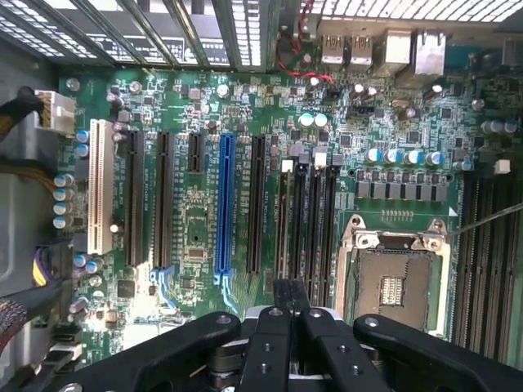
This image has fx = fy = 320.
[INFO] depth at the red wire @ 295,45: 7.6 inches
